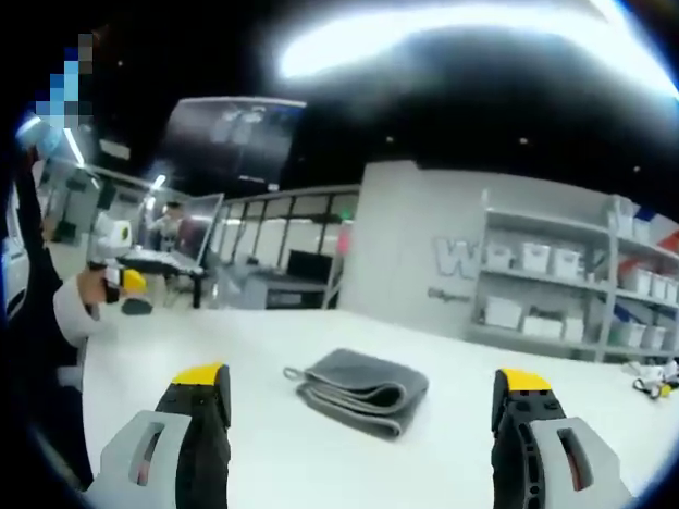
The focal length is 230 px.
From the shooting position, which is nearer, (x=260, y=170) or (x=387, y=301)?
(x=260, y=170)

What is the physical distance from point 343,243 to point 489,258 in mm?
1788

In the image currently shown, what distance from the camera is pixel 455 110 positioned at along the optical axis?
1.783 m

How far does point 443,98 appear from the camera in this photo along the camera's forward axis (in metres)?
1.691

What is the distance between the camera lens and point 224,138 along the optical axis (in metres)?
0.665

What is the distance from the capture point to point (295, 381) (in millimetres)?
369

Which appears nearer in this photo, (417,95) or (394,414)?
(394,414)

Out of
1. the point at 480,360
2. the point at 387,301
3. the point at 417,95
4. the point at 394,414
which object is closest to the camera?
the point at 394,414

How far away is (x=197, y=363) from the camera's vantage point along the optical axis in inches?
12.67

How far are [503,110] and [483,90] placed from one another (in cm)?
31.1

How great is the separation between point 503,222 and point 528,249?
21.06 inches

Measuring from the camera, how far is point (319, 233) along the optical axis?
14.103 ft

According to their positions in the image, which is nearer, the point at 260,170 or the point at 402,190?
the point at 260,170

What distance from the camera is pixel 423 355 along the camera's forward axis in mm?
637

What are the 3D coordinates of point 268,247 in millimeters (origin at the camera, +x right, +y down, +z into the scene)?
(-1594, -166, 4995)

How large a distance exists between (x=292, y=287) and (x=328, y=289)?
569 mm

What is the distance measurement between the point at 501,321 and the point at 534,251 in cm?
76.2

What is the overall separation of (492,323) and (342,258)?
1967 millimetres

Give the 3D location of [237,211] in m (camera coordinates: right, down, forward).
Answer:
(-2.837, -1.209, 5.915)

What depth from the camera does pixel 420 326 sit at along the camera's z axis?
256.2 cm

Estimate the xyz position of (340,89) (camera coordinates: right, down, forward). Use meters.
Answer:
(-0.028, -1.684, 1.917)

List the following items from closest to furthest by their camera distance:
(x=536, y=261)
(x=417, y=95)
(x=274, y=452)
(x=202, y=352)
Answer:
(x=274, y=452), (x=202, y=352), (x=536, y=261), (x=417, y=95)

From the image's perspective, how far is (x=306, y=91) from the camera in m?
1.988
